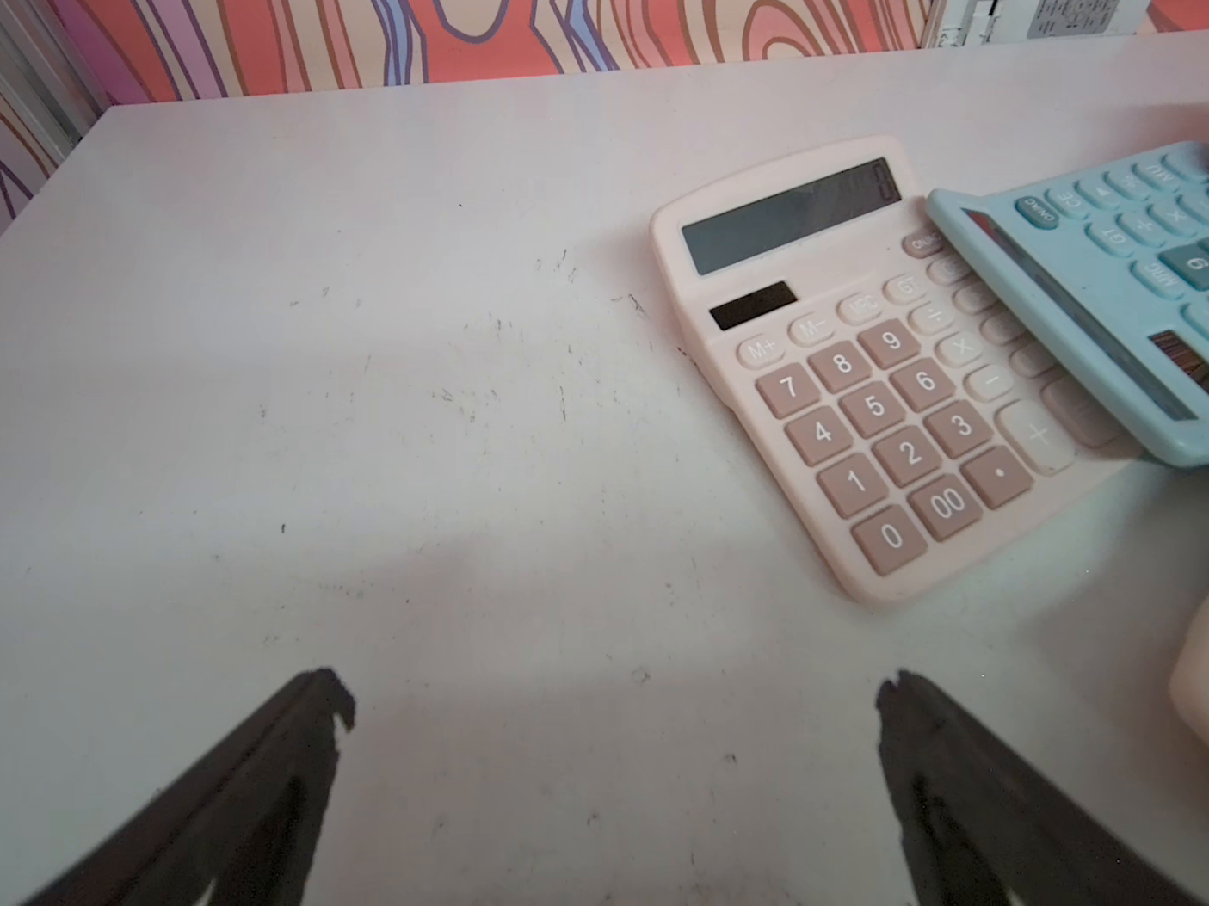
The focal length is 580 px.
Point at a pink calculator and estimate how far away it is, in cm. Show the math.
Position in the image: (924, 430)
Edge pixels: (761, 165), (1008, 543)
Span in pixels = √((1008 − 761)² + (543 − 165)²) = 452 px
Physical span ≈ 14.5 cm
Depth = focal length × physical span / span in pixels = 580 × 14.5 / 452 = 18.6 cm
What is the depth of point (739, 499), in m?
0.190
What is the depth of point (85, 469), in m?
0.201
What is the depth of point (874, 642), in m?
0.163
